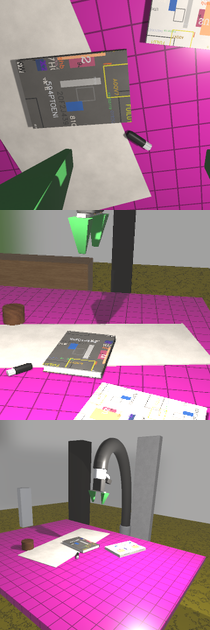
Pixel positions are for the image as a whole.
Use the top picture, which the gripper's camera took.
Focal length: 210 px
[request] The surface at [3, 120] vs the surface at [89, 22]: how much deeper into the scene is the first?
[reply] approx. 74 mm
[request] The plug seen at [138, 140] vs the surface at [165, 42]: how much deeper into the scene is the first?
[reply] approx. 66 mm
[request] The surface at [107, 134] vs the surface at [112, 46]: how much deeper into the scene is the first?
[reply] approx. 57 mm
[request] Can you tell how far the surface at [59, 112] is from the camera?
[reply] approx. 375 mm
